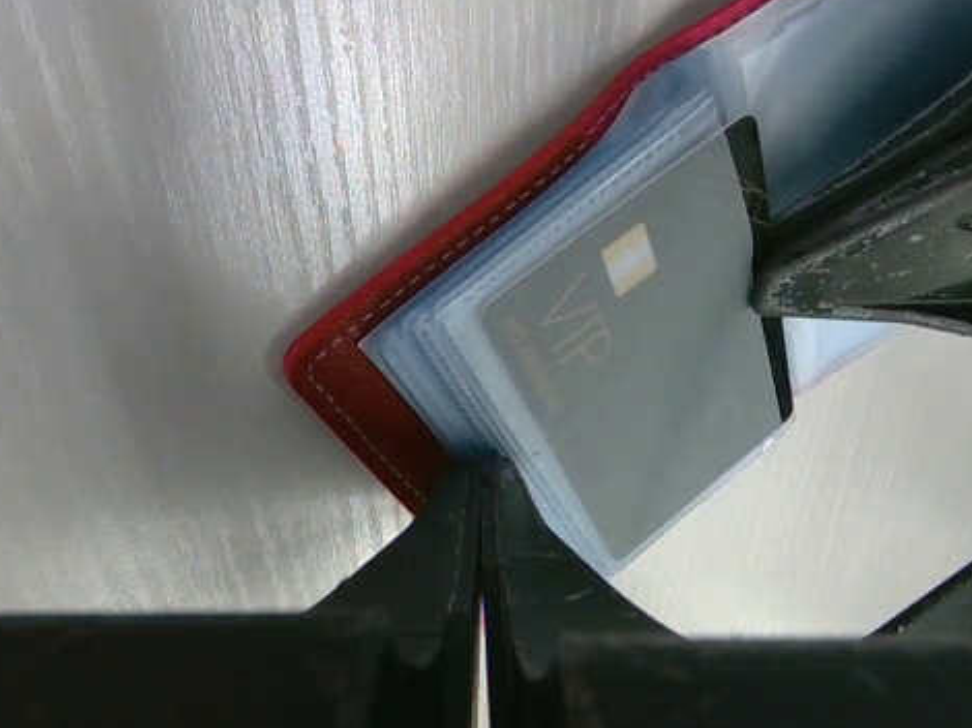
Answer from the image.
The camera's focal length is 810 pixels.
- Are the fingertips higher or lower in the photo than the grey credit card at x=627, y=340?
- In the photo, the fingertips appear lower than the grey credit card at x=627, y=340.
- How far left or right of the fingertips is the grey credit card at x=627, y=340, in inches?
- For the grey credit card at x=627, y=340: 1.0in to the right.
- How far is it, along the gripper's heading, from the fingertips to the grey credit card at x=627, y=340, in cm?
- Around 1.4cm forward.
